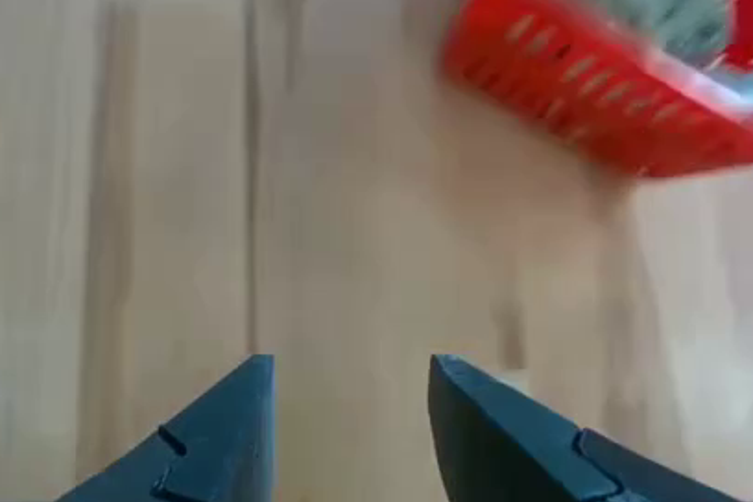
Prompt: How distant is the red basket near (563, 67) from the gripper fingertips?
Response: Approx. 115 millimetres.

